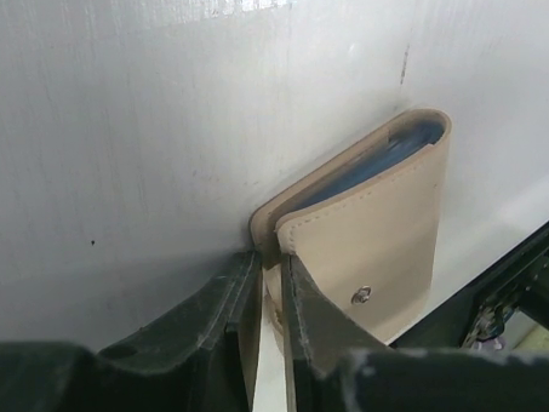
Distance of the surface at column 72, row 213 from the lens (centimetres)? Tell me briefly. -> Somewhere near 10.2 centimetres.
Estimate depth: the surface at column 438, row 347. (in centimetres) Answer in a sentence. -> Its depth is about 37.1 centimetres.
please estimate depth for the surface at column 322, row 233
(in centimetres) Tell me briefly. -> Somewhere near 14.5 centimetres.
From the camera, how far is the surface at column 13, row 30 (centimetres)? Tell me briefly. -> Estimated at 7.7 centimetres.
Has the surface at column 493, row 107 got more than 37 centimetres of space between it and the camera? -> nope
Looking at this photo, what's the depth of the surface at column 210, row 224 (centimetres)? Answer in a sentence. -> The surface at column 210, row 224 sits about 13.2 centimetres away.
So how far away from us is the surface at column 524, row 406 in this picture (centimetres)? Tell me briefly. -> About 3.1 centimetres from the camera.
